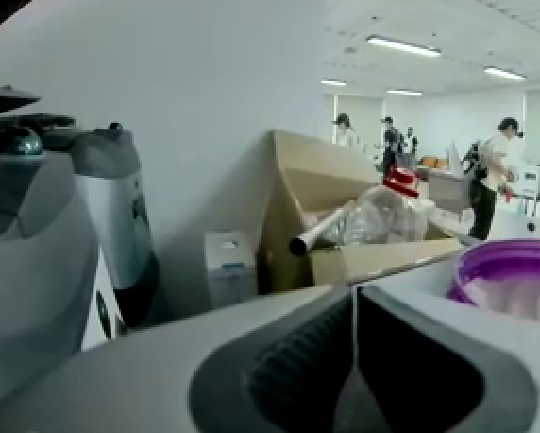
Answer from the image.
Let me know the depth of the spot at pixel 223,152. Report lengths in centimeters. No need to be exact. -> 128 cm
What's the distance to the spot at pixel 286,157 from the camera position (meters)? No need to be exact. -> 1.19 m
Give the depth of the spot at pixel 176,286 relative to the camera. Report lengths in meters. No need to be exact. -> 1.40 m
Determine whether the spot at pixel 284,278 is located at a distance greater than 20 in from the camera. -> yes
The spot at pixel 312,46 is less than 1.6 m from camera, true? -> yes
